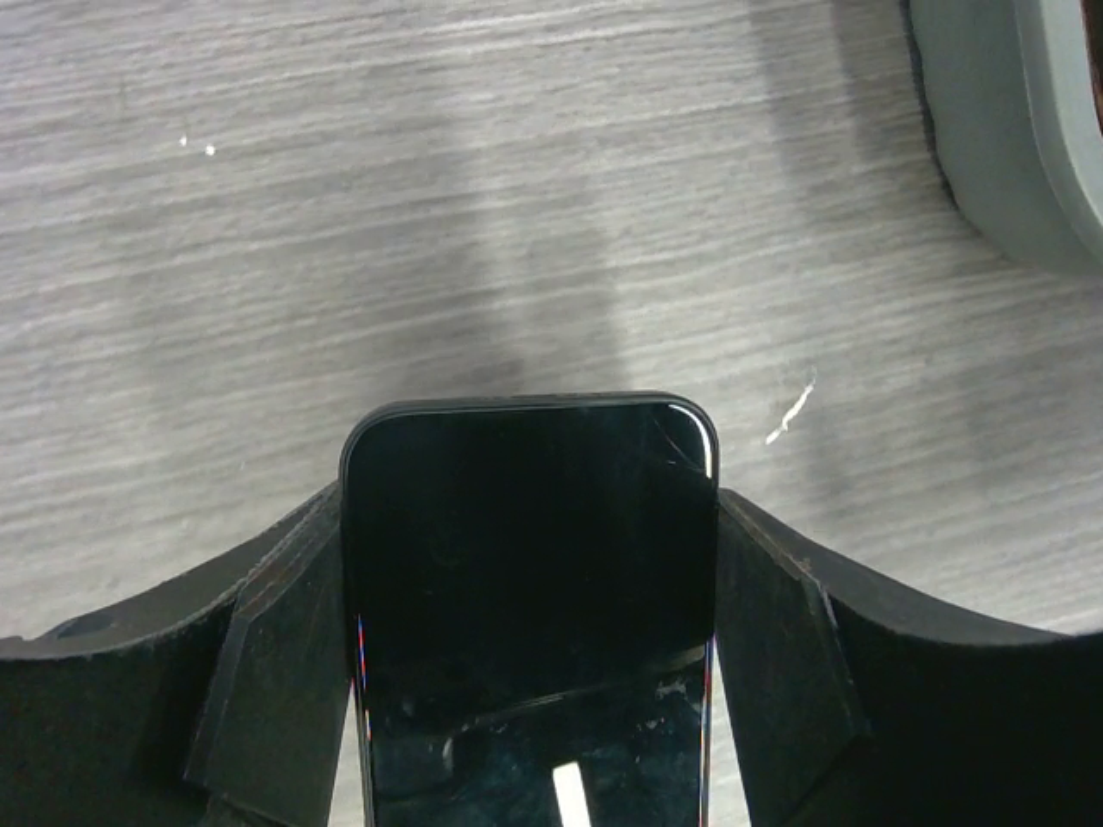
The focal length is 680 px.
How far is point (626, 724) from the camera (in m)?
0.13
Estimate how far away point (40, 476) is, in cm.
17.6
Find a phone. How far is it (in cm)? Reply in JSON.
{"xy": [529, 538], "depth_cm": 12.5}
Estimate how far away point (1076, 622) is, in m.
0.22
